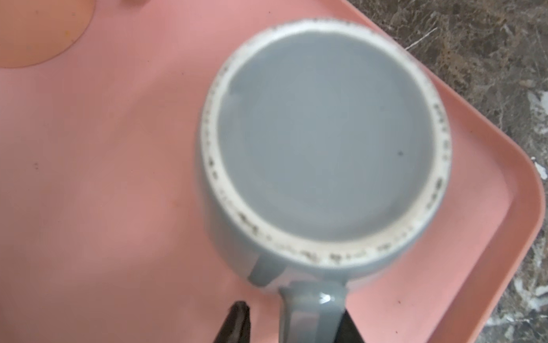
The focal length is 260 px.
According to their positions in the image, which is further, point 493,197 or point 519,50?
point 519,50

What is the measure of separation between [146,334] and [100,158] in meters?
0.093

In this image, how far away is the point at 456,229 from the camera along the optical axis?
0.150 metres

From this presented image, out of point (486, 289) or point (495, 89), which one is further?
point (495, 89)

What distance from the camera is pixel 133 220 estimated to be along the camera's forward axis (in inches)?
5.93

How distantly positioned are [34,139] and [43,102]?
0.072 feet

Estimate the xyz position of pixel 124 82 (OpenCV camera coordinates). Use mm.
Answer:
(-94, -53, 171)

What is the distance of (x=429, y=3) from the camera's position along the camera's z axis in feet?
0.635

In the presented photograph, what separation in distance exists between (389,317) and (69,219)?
18.0 centimetres

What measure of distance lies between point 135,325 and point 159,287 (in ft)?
0.062

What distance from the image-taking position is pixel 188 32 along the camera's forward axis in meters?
0.181

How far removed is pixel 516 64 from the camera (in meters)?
0.182

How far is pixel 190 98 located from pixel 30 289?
12.5 centimetres

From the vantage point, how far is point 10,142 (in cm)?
16.1

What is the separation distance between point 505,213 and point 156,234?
204 millimetres

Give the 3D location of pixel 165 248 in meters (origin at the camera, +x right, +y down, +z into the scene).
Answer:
(-0.058, 0.039, 0.147)

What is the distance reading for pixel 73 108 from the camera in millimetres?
167

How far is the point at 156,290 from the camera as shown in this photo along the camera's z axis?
14.2cm

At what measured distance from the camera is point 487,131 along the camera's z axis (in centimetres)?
15.5

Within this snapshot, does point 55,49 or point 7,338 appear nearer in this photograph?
point 7,338

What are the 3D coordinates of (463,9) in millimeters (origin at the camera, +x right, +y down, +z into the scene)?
(146, -116, 193)
